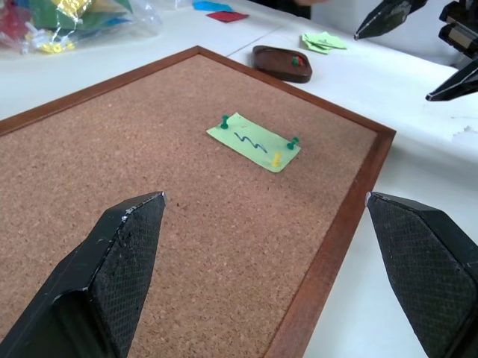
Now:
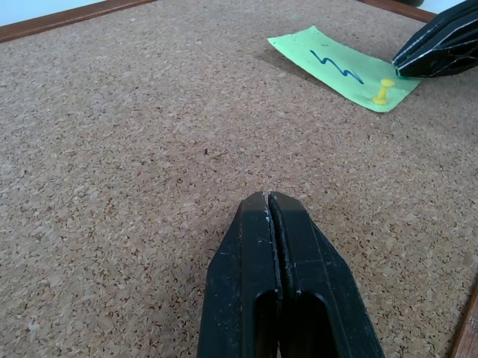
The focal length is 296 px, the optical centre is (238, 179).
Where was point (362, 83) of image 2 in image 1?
[266, 152]
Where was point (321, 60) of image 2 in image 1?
[241, 139]
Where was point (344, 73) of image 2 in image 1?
[255, 146]
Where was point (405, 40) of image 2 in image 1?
[293, 117]
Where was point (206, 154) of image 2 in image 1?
[178, 206]
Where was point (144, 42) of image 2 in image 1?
[123, 125]
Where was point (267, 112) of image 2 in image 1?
[210, 176]
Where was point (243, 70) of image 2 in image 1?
[193, 146]
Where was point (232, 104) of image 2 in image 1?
[189, 172]
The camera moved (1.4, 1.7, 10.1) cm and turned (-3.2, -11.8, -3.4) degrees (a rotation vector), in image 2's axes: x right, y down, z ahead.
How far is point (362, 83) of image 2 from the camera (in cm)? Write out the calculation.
Match in image 1: (266, 152)
Lens distortion: small
Without the rotation = (266, 152) rotated by (3.2, 11.8, 3.4) degrees = (332, 137)
Disparity in y = 137 − 83 = 54 px
Pixels from centre = 137 − 179 = -42 px
Depth = (focal length × move down − pixels from centre × move ahead) / disparity = (296 × 1.7 − (-42) × 10.1) / 54 = (503.2 − (-424.2)) / 54 = 927.4 / 54 = 17.2 cm
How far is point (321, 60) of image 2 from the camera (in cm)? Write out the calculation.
Match in image 1: (241, 139)
Lens distortion: small
Without the rotation = (241, 139) rotated by (3.2, 11.8, 3.4) degrees = (306, 123)
Disparity in y = 123 − 60 = 63 px
Pixels from centre = 123 − 179 = -56 px
Depth = (focal length × move down − pixels from centre × move ahead) / disparity = (296 × 1.7 − (-56) × 10.1) / 63 = (503.2 − (-565.6)) / 63 = 1068.8 / 63 = 17.0 cm
